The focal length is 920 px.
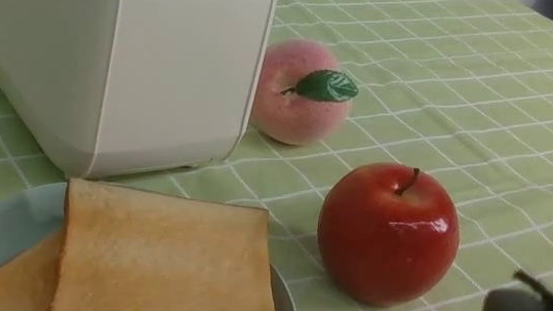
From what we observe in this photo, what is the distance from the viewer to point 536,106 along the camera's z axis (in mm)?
894

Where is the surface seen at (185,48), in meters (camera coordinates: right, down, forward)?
(-0.052, -0.061, 0.525)

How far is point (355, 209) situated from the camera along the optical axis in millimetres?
517

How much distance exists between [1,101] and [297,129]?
0.21 metres

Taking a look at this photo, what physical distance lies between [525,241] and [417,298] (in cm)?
13.5

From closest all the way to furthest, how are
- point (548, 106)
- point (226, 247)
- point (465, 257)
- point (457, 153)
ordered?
1. point (226, 247)
2. point (465, 257)
3. point (457, 153)
4. point (548, 106)

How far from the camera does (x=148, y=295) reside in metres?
0.45

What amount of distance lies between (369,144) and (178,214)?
0.846ft

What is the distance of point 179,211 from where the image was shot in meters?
0.51

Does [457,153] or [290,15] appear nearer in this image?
[457,153]

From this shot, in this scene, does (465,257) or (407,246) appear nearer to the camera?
(407,246)

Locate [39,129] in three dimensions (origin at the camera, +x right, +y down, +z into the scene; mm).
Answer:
(-145, -16, 556)

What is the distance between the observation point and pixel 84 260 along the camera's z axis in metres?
0.46

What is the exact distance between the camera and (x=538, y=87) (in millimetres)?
938

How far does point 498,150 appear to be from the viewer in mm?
793

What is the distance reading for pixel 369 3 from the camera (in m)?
1.02

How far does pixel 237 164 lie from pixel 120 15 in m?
0.19

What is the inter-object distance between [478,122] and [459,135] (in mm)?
44

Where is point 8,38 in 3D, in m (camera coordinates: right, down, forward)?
(-0.171, -0.075, 0.579)

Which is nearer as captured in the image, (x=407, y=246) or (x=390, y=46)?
(x=407, y=246)

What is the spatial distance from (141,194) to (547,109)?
1.658ft

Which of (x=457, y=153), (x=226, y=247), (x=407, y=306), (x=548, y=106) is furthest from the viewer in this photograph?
(x=548, y=106)

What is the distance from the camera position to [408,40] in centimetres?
95.5
